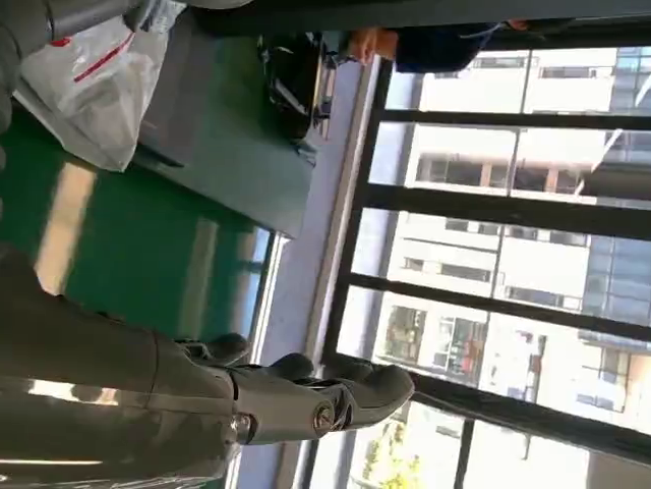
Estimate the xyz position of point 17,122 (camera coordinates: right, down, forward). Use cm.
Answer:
(-23.9, -9.5, 32.5)

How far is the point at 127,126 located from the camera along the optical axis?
0.361 metres

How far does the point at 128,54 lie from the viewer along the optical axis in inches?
13.55

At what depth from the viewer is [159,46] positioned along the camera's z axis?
1.216ft

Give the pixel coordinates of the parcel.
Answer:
[95,86]

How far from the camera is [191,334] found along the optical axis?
570 millimetres

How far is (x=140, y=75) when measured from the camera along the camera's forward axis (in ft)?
1.188

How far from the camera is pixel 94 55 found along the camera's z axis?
1.036ft

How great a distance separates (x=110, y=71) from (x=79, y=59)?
0.094ft

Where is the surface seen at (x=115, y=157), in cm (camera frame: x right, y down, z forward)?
(-17.9, -7.4, 36.3)

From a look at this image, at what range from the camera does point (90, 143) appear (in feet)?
1.136

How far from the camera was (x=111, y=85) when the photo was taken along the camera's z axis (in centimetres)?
33.9
